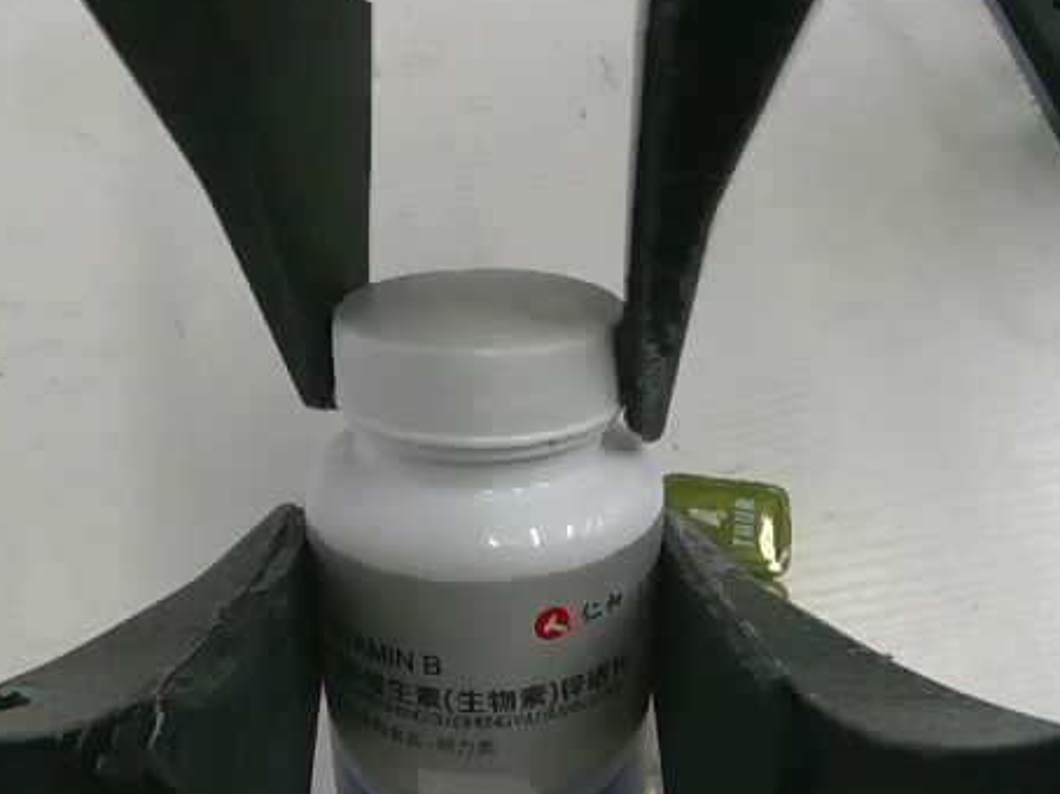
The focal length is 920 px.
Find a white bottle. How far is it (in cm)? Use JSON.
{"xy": [484, 505], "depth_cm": 10.9}
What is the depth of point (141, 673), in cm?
8.2
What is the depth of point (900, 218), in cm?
34.4
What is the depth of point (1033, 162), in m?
0.354
